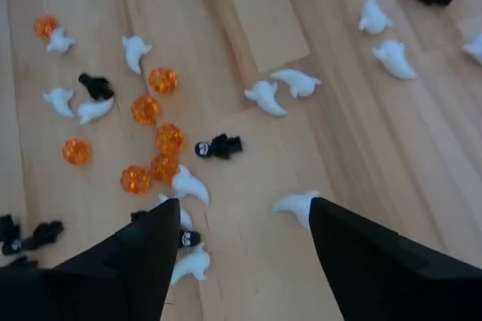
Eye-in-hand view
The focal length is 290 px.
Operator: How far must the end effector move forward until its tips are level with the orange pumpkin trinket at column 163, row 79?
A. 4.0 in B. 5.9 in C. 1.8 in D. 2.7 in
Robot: B
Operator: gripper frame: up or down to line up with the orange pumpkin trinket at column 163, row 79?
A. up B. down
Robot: A
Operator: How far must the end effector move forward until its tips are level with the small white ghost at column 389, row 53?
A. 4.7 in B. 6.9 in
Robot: A
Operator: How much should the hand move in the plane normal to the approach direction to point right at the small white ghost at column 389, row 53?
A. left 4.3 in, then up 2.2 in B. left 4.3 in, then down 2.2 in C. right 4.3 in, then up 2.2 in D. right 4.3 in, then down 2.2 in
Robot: C
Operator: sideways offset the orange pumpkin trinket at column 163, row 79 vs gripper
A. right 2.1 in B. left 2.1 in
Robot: B
